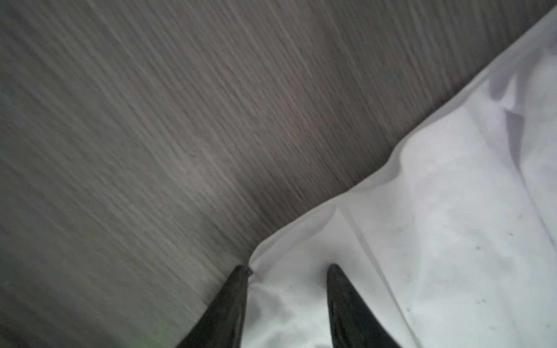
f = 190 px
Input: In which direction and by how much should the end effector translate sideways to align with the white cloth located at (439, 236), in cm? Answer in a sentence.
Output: Seen from the wrist camera, the white cloth located at (439, 236) is offset from the fingertips by 8.9 cm to the right.
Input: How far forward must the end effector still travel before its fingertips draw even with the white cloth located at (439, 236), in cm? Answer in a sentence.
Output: The white cloth located at (439, 236) lies ahead of the gripper tips, along the gripper axis, by 1.9 cm.
